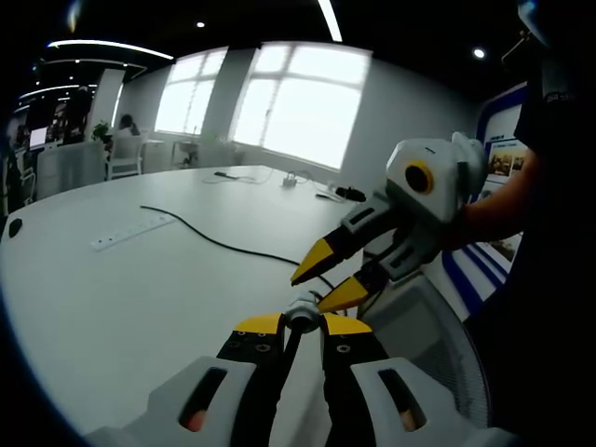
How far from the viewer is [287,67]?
2239mm

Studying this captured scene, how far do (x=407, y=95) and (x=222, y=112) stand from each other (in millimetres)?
2802

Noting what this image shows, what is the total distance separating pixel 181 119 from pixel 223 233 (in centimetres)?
402.3

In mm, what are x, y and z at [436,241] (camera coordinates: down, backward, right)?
(15, -145, 120)

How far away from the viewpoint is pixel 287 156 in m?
2.563

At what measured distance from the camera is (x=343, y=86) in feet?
6.827

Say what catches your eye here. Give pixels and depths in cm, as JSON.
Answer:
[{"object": "gland", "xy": [303, 312], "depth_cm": 11.1}]

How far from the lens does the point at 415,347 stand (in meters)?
0.223

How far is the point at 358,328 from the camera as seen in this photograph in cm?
8.7

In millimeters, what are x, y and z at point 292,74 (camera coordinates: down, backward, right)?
(-2173, -2245, -123)

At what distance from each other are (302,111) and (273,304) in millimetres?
2630

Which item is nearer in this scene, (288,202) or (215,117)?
(288,202)

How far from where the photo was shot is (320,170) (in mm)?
2449

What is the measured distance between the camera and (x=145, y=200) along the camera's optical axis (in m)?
0.581

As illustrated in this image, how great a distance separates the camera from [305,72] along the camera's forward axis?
2.179 meters

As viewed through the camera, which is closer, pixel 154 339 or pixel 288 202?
pixel 154 339

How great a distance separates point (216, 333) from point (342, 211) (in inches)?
41.31

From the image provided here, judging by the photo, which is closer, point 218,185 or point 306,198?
point 218,185
